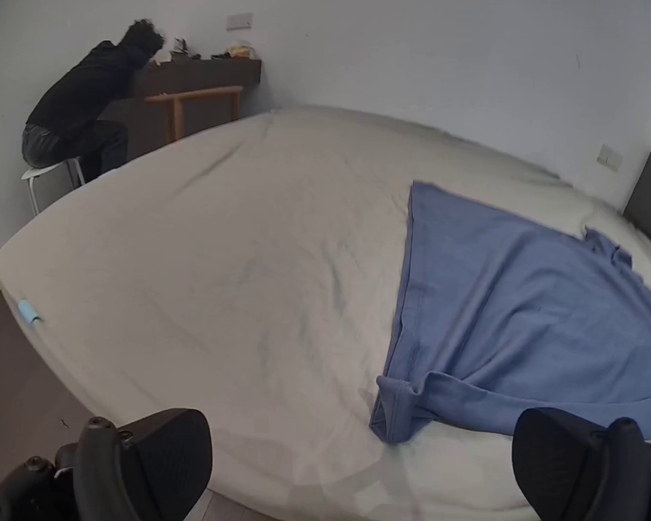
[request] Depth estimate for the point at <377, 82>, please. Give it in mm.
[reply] 1201 mm
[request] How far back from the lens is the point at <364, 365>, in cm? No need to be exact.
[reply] 22 cm
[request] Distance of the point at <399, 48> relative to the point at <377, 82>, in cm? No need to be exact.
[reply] 21 cm
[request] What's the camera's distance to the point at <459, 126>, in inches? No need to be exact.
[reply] 47 in
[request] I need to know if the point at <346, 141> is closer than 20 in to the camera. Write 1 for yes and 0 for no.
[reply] 0
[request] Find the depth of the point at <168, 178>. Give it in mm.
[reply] 480 mm
